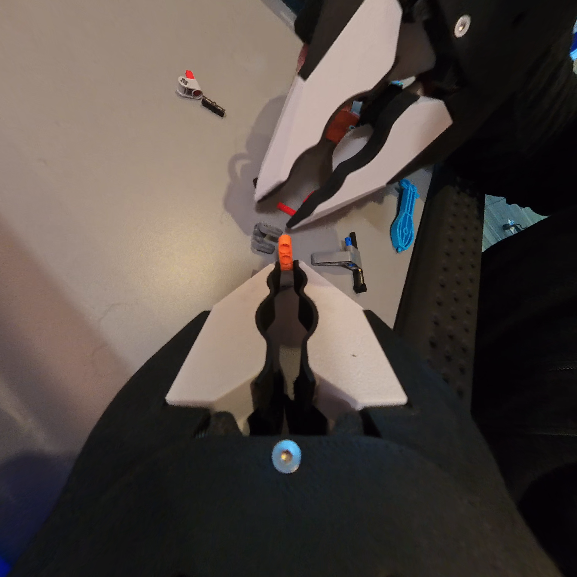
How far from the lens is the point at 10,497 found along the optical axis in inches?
3.56

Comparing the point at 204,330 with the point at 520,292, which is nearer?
the point at 204,330

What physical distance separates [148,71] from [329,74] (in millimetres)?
127

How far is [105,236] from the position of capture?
0.406 ft

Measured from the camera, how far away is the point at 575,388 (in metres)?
0.18

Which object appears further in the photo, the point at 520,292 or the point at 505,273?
the point at 505,273

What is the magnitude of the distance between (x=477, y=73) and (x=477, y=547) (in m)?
0.16

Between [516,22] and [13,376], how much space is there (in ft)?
0.81

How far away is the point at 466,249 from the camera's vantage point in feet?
0.94

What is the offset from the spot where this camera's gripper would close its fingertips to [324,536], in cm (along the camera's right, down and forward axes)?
(0.6, 5.6, -11.2)

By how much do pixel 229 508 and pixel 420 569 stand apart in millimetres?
31

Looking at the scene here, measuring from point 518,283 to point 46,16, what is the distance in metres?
0.42

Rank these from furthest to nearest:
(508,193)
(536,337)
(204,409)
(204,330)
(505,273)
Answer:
(508,193) → (505,273) → (536,337) → (204,330) → (204,409)

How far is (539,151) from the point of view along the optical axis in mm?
284

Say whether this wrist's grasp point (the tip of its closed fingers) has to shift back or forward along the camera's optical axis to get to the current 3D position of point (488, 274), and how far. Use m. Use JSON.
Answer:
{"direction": "forward", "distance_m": 0.136}

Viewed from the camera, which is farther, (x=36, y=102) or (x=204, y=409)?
(x=36, y=102)

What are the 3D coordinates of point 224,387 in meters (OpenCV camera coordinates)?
(-0.017, 0.027, 0.066)

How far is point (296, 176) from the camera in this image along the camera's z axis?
201 mm

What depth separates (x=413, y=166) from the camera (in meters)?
0.14

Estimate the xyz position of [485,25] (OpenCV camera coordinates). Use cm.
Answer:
(7.9, -10.5, 9.7)

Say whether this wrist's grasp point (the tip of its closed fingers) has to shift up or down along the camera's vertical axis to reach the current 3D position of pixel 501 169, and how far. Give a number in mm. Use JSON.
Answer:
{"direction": "up", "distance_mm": 138}

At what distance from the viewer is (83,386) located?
0.352 ft

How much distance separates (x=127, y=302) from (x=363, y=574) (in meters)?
0.13

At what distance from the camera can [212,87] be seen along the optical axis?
178mm

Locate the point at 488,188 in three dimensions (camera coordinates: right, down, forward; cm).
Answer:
(28.9, -14.5, 35.1)

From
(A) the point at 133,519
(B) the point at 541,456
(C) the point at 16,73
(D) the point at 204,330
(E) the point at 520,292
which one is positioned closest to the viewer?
(A) the point at 133,519

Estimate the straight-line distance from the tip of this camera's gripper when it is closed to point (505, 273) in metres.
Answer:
0.27
